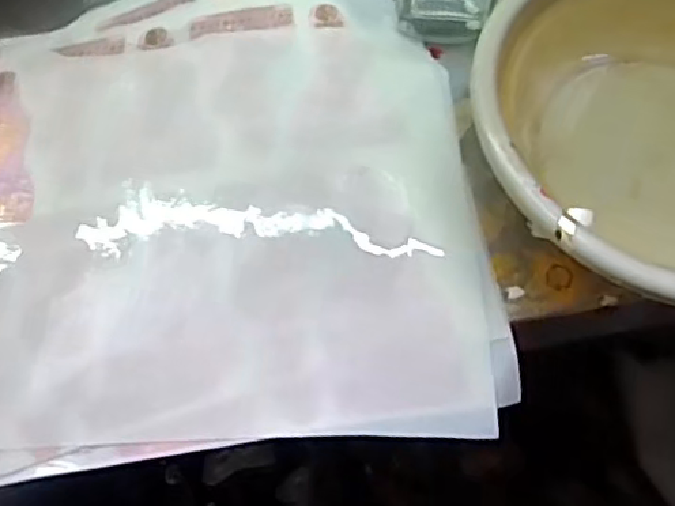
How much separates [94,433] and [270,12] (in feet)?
0.785

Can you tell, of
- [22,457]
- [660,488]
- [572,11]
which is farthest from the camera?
[660,488]

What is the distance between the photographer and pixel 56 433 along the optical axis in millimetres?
359

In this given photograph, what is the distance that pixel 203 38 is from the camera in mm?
434

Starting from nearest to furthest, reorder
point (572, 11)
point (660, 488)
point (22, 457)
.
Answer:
point (22, 457) < point (572, 11) < point (660, 488)

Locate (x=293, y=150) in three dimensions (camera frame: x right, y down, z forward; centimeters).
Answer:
(-2.3, -5.5, 40.8)

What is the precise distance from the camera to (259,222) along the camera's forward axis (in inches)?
15.41

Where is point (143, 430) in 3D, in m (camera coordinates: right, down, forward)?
(-0.085, 0.076, 0.361)

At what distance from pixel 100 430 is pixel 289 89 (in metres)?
0.192

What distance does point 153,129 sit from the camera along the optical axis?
0.414 m

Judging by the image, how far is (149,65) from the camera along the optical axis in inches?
16.96

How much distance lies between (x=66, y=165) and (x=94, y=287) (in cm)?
7.2

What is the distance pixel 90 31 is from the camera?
17.54 inches

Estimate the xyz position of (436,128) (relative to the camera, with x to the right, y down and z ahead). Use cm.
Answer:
(5.2, -6.7, 41.7)

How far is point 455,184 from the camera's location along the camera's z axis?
40.5 centimetres

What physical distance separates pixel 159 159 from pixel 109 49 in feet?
0.274

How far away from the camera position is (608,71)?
42.1 cm

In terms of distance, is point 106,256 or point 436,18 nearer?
point 106,256

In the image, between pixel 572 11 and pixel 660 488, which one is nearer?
pixel 572 11

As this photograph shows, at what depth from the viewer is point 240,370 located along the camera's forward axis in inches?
14.58

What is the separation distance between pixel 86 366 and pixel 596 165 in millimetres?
268

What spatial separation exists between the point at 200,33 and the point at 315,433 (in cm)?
22.5
